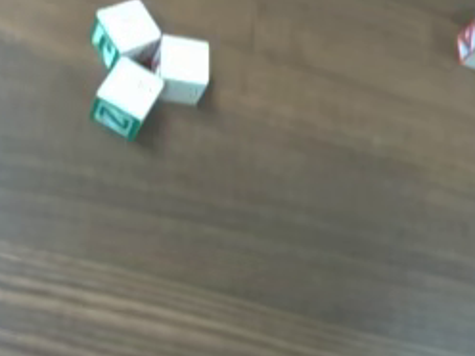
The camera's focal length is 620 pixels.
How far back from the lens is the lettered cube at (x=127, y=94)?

35.3 cm

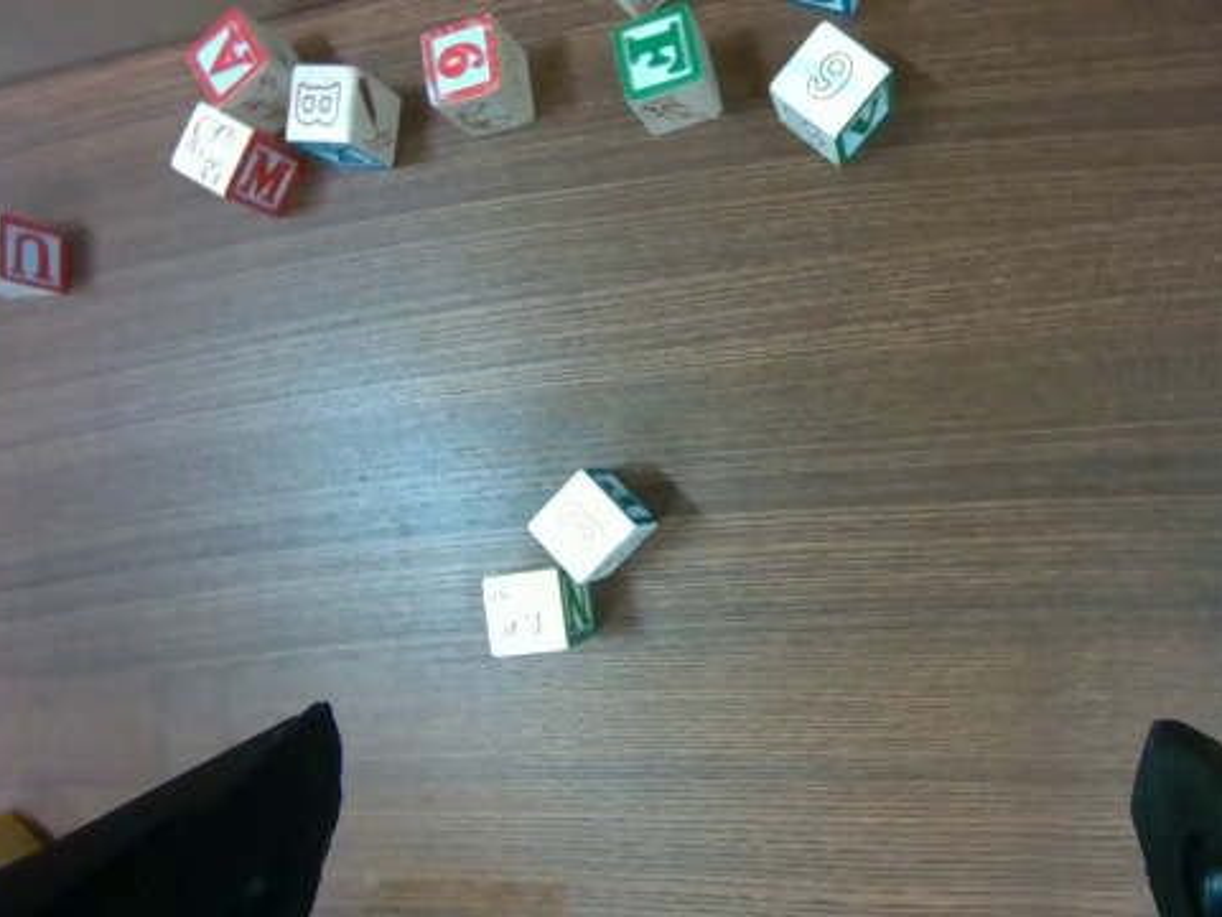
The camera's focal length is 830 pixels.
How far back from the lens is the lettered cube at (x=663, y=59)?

29.2 cm

